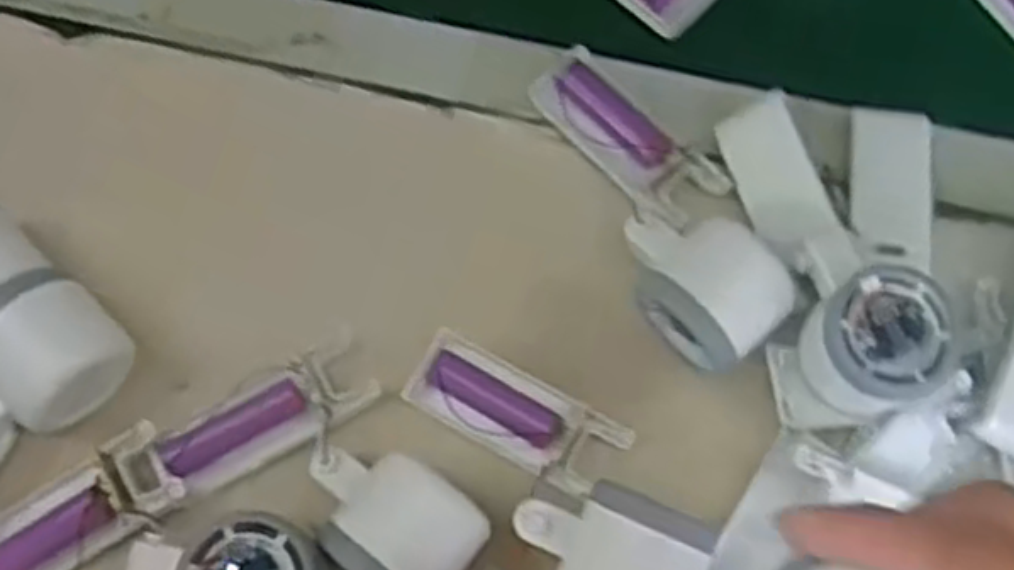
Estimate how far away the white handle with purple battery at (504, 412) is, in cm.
54.5
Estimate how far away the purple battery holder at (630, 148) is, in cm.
57.9
